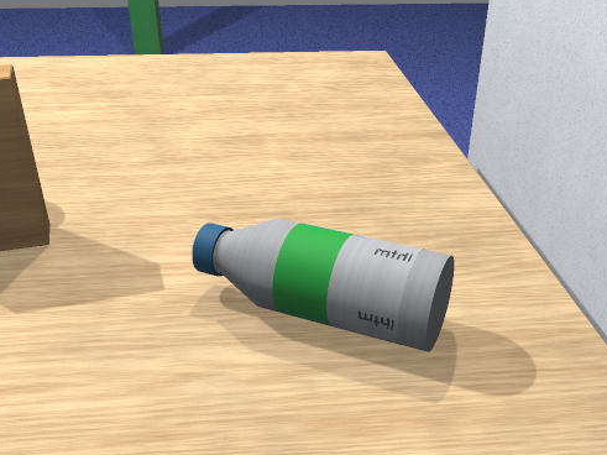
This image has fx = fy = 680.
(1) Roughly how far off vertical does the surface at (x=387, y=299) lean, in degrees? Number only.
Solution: 25
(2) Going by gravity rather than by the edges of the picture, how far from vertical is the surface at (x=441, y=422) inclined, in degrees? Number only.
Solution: 90
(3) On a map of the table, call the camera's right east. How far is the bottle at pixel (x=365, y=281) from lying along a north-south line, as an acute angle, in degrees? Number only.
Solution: 65
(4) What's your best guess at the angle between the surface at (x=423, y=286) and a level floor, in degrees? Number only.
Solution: 41
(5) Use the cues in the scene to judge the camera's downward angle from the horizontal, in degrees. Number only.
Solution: 28
